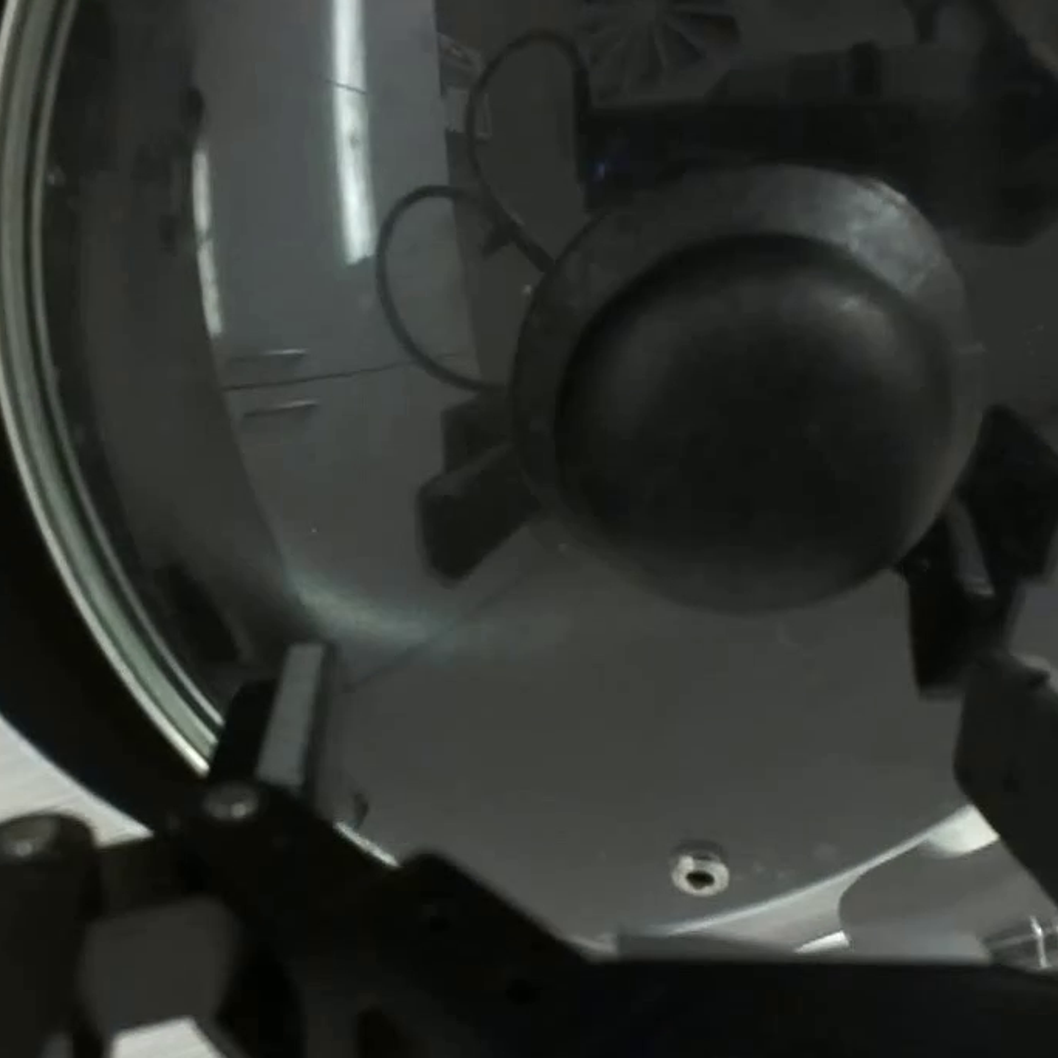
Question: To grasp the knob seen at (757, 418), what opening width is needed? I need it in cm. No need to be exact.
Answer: 5 cm

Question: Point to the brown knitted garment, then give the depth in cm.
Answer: I don't see the brown knitted garment anywhere in the frame.

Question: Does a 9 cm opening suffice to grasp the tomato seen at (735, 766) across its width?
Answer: This photo doesn't show any tomato.

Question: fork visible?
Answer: No

